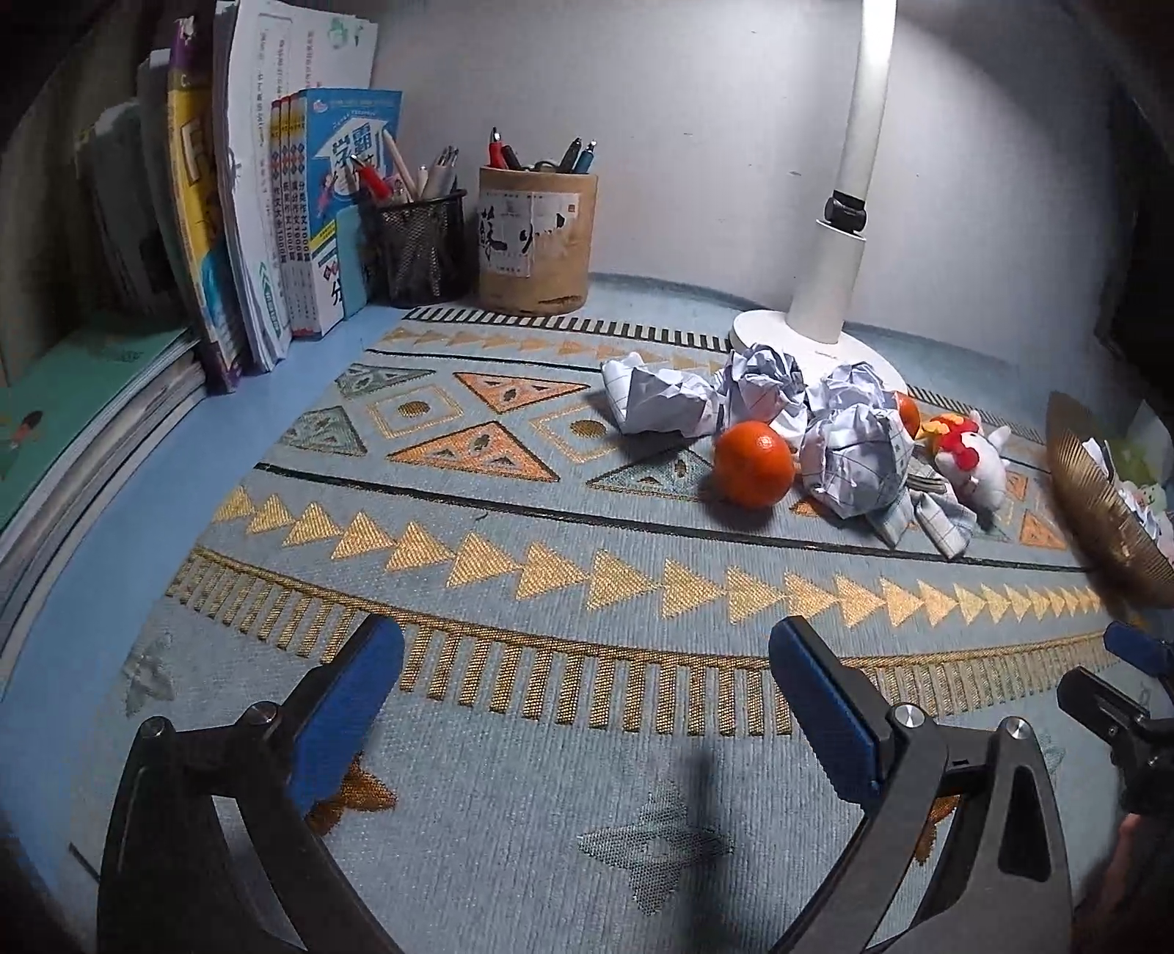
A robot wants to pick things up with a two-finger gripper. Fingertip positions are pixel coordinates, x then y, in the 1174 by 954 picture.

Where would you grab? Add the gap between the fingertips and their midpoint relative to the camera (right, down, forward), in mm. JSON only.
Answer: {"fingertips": [[691, 465], [798, 503]], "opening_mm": 55, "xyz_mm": [77, -3, 202]}

